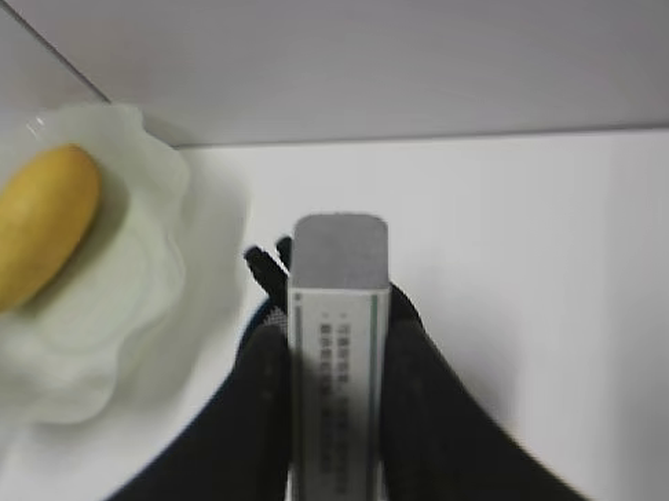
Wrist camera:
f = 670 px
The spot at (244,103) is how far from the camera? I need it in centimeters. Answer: The spot at (244,103) sits about 42.4 centimeters away.
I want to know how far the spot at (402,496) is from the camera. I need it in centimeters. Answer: Looks like 9.9 centimeters.
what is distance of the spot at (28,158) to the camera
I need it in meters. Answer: Depth: 0.485 meters.
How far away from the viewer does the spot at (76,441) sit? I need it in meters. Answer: About 0.406 meters from the camera.
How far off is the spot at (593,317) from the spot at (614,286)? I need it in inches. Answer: Straight line: 0.7 inches.
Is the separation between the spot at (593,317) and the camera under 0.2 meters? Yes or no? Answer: no
